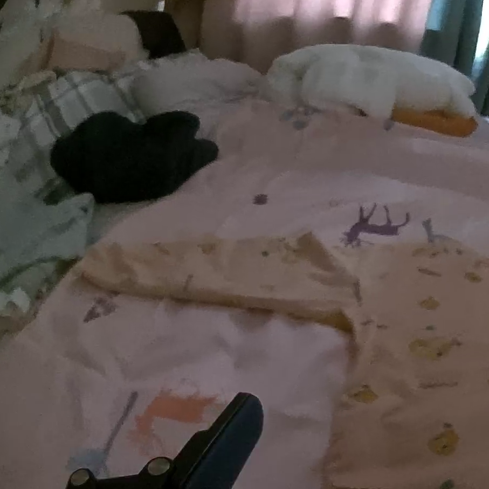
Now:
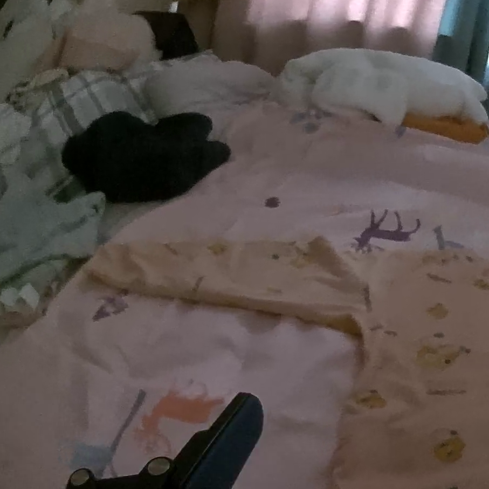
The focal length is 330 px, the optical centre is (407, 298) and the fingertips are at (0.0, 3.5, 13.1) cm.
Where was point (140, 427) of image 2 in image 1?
[134, 428]
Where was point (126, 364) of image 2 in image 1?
[120, 365]
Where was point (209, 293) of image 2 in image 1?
[201, 291]
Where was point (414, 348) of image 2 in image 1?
[406, 341]
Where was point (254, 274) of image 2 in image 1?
[246, 272]
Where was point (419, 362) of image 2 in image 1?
[411, 356]
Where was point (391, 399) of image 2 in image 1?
[383, 394]
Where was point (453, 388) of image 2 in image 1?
[446, 381]
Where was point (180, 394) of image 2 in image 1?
[172, 394]
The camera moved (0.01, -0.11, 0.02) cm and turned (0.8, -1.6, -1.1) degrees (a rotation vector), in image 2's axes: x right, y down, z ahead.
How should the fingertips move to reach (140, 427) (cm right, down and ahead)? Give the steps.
Same point in image 1: (134, 428)
Lens distortion: too large to triangulate
Depth by eye ~ 16.3 cm
Right of the camera ~ -18.8 cm
Down from the camera ~ 9.1 cm
Offset = (right, down, depth) - fingertips = (-18.8, 9.1, 16.3) - (0.0, 3.5, 13.1) = (-18.8, 5.6, 3.2) cm
Between the fingers? no
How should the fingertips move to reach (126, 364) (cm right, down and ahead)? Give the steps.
Same point in image 1: (120, 365)
Lens distortion: too large to triangulate
Depth by eye ~ 19.6 cm
Right of the camera ~ -23.3 cm
Down from the camera ~ 5.5 cm
Offset = (right, down, depth) - fingertips = (-23.3, 5.5, 19.6) - (0.0, 3.5, 13.1) = (-23.3, 2.0, 6.5) cm
Between the fingers? no
